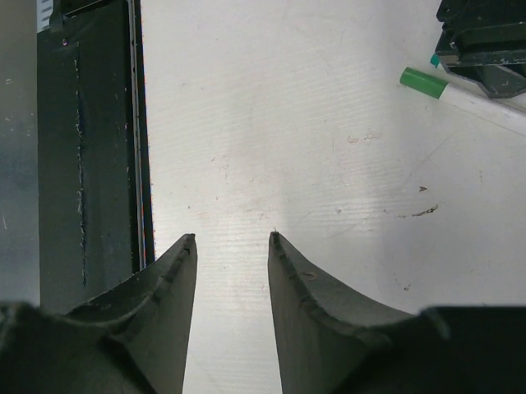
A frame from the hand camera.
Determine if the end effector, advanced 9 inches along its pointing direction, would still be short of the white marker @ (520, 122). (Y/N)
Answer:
N
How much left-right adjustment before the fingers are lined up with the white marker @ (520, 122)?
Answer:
right by 0.184 meters
